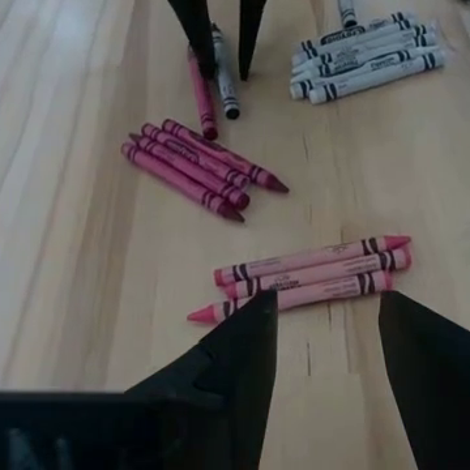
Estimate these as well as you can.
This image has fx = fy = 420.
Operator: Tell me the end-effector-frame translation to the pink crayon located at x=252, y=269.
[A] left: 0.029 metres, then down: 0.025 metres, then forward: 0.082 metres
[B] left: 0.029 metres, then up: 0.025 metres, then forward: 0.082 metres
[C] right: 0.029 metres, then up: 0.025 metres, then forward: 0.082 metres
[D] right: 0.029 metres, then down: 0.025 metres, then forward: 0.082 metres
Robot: A
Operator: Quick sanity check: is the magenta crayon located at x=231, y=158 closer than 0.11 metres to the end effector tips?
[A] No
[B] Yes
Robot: A
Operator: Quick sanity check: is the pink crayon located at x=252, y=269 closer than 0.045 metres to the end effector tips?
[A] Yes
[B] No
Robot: B
